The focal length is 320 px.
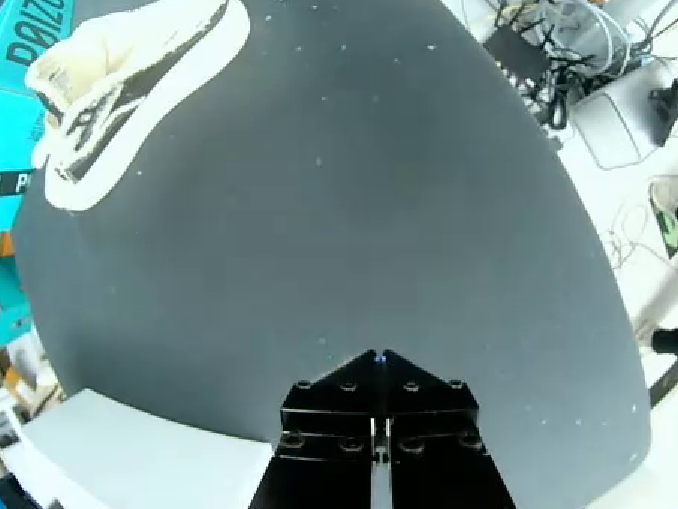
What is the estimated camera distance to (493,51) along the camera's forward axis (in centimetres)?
70.8

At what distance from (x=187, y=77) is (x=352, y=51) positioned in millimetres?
137

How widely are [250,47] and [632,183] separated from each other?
1.244 meters

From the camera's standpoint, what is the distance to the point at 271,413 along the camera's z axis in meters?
0.238

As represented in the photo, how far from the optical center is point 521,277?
0.629 ft

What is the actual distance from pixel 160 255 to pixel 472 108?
27.0cm

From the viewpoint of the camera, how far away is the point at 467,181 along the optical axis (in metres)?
0.192

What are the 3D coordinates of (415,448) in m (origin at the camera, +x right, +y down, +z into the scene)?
(0.019, 0.053, 0.072)

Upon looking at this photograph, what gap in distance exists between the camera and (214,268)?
232mm

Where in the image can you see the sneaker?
(132, 77)

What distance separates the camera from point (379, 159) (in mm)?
202

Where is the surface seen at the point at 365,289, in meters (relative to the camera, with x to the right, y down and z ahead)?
(0.018, 0.024, 0.212)

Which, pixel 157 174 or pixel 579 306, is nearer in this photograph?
pixel 579 306

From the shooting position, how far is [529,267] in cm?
19.0

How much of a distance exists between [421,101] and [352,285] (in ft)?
0.443

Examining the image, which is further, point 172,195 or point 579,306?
point 172,195

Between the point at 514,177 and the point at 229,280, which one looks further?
the point at 229,280

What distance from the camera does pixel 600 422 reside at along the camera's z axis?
0.188m
